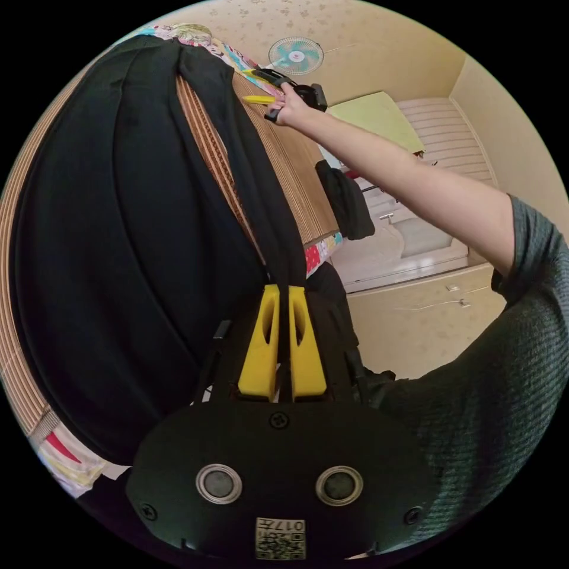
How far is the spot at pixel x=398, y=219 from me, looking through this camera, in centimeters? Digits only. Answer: 203.7
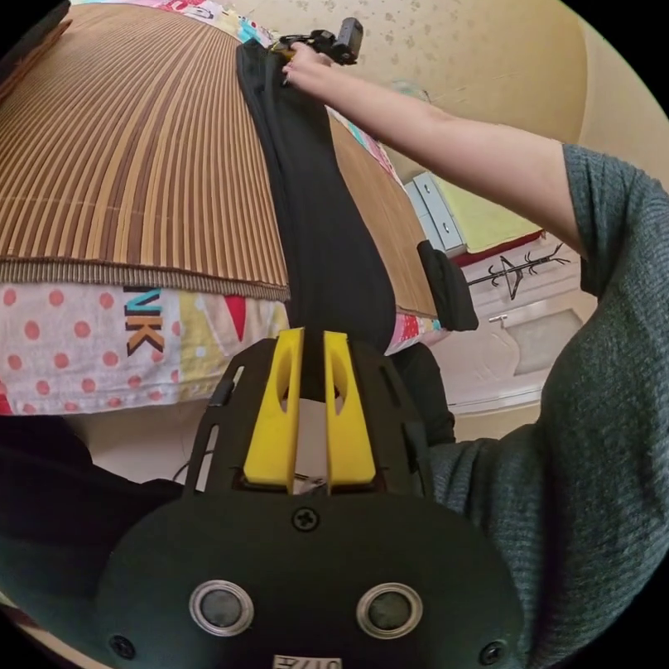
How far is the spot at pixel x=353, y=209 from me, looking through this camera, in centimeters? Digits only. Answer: 44.5
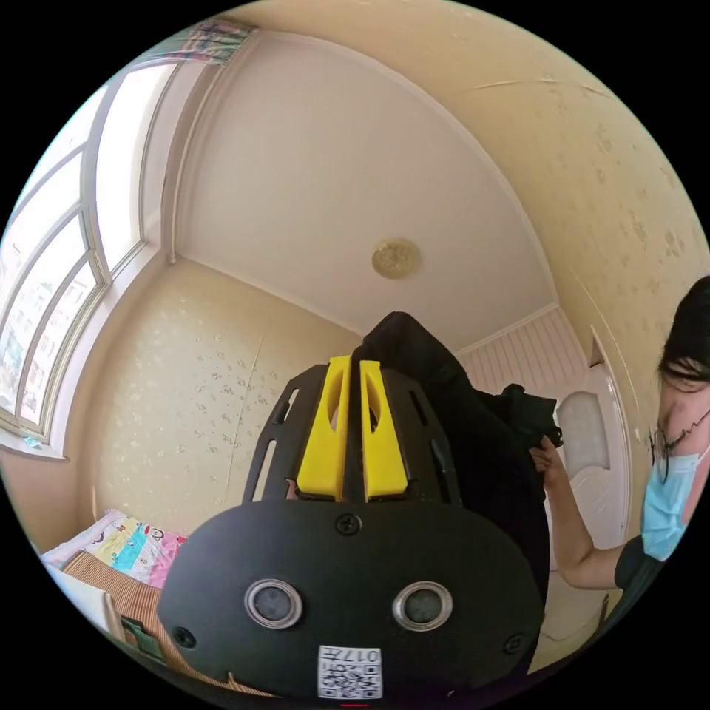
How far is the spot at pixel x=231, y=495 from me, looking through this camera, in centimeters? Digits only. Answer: 145.0
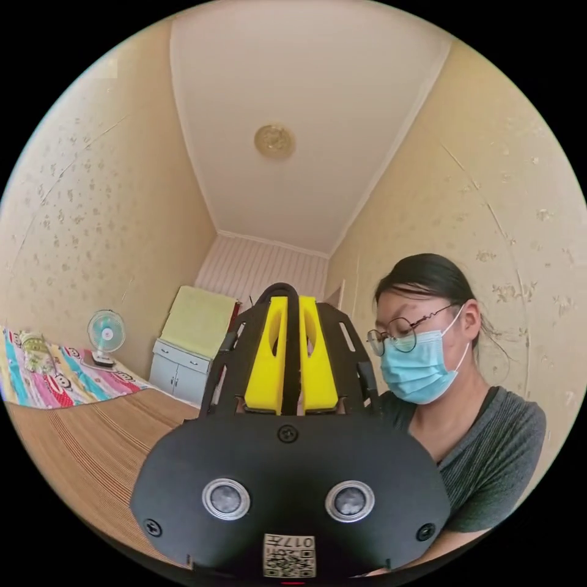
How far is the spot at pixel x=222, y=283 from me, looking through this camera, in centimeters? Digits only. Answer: 297.0
